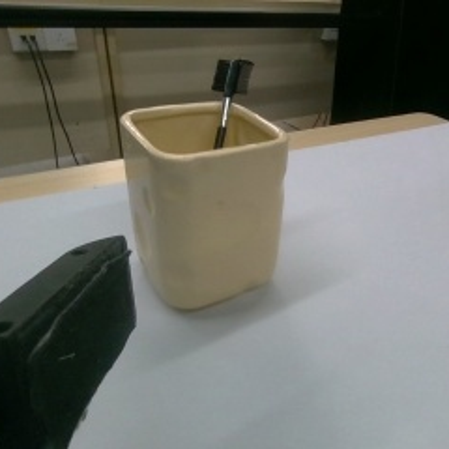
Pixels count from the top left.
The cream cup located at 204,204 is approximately 95 mm in width.
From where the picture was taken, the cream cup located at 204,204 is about 215 mm away.
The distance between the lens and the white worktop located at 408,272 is 312 mm.
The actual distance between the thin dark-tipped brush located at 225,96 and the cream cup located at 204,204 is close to 94 mm.
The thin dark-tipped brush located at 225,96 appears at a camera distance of 272 mm.
